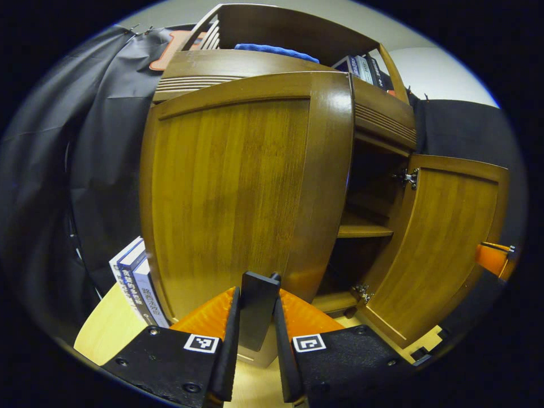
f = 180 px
Question: In terms of distance from the camera, does the point at (x=147, y=106) exceed the point at (x=383, y=290)?
Options: No | Yes
Answer: Yes

Question: What's the depth of the point at (x=261, y=242) in this frame?
Options: 153 millimetres | 237 millimetres
Answer: 153 millimetres

Question: Say whether the point at (x=392, y=109) is located less than 100 millimetres from the camera that shot this.
Options: Yes | No
Answer: No

Question: For my depth test, please say which of the point at (x=211, y=185) and the point at (x=160, y=307) is the farther object.
Options: the point at (x=211, y=185) | the point at (x=160, y=307)
Answer: the point at (x=160, y=307)

